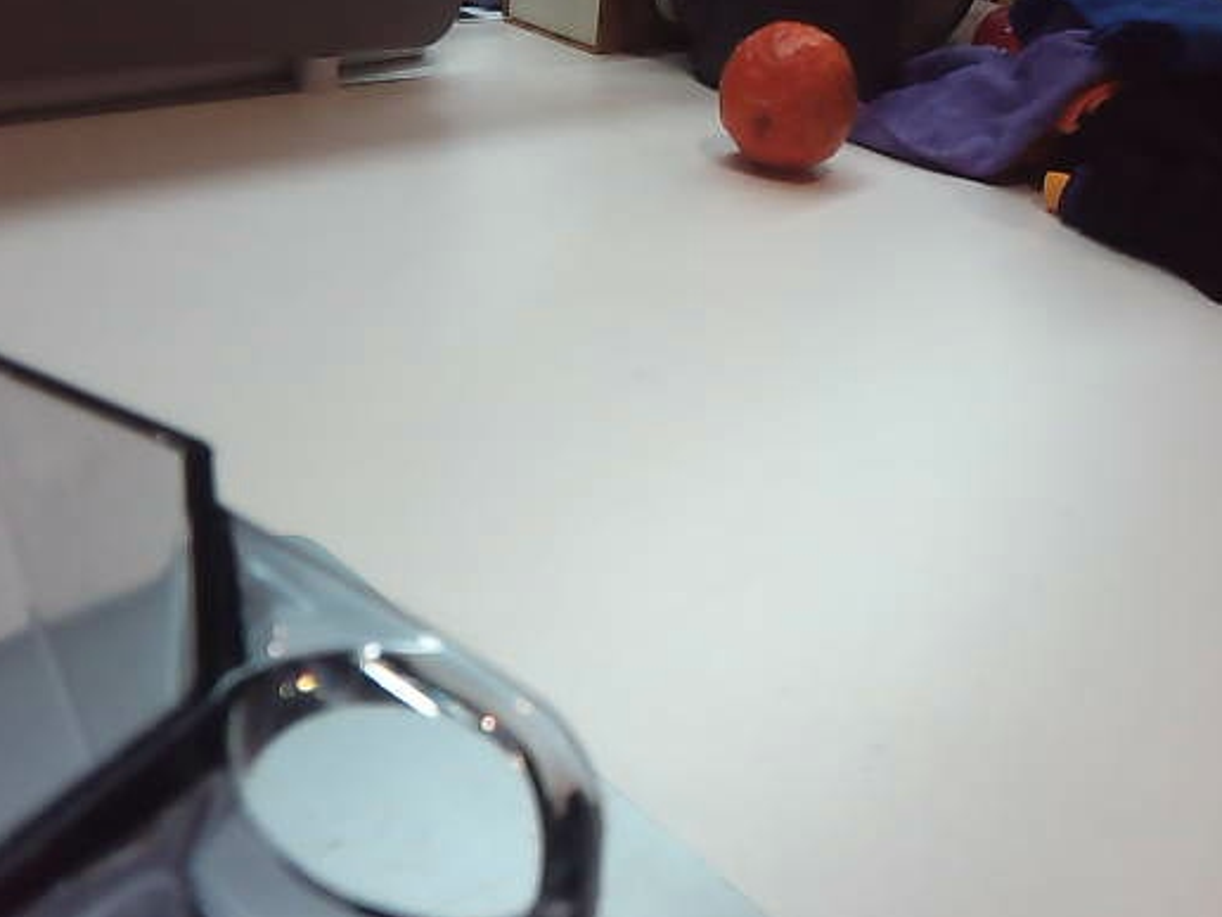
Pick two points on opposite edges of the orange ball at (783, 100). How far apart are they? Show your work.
Physical size ≈ 7.6 cm
Opposite edges: (718, 100), (856, 100)
Apparent size = 856 - 718 = 138 px
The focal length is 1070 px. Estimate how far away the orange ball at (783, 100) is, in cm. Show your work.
Depth = focal length × physical size / apparent size = 1070 × 7.6 / 138 = 58.9 cm
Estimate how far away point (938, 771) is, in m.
0.25
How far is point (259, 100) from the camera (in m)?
0.59
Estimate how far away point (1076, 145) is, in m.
0.63
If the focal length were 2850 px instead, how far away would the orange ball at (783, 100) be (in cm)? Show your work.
Depth = focal length × physical size / apparent size = 2850 × 7.6 / 138 = 157.0 cm
